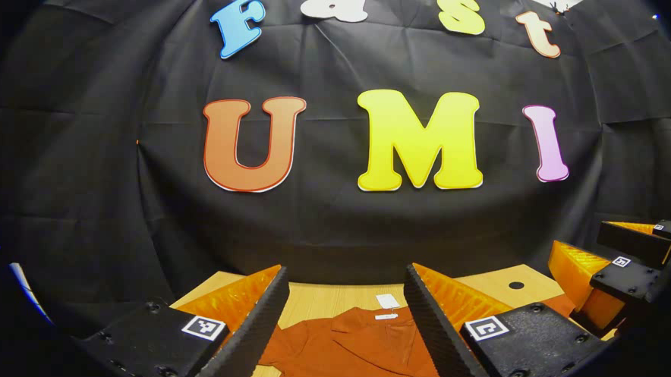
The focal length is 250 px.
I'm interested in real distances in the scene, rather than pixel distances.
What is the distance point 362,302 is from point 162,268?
27.01 inches

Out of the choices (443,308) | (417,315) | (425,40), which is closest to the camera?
(443,308)

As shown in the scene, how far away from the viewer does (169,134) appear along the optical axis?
0.639 m

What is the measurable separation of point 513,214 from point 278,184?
2.318ft

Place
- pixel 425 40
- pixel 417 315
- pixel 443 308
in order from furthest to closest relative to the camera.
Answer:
1. pixel 425 40
2. pixel 417 315
3. pixel 443 308

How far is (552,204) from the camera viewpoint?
577mm

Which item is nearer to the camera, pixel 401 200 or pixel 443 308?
pixel 443 308

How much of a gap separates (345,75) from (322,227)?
483mm

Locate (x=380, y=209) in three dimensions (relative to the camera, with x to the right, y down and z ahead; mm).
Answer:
(117, 64, 625)

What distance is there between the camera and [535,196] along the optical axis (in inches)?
22.99

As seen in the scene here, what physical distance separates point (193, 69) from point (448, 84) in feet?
2.742

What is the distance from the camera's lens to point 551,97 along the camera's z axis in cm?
56.4

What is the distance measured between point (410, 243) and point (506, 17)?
1062 mm

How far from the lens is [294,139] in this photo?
0.635m

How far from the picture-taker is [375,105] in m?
0.612

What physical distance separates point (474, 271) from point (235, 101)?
96.1cm

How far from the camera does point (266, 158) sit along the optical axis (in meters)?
0.643

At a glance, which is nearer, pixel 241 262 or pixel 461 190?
pixel 461 190

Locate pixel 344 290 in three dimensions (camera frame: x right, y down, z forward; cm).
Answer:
(2.4, 35.2, 67.4)

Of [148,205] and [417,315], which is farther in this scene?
[148,205]

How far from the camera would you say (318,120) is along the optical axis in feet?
2.061

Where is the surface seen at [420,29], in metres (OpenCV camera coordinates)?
(0.265, -0.577, 0.584)

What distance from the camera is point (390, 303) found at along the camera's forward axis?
586mm
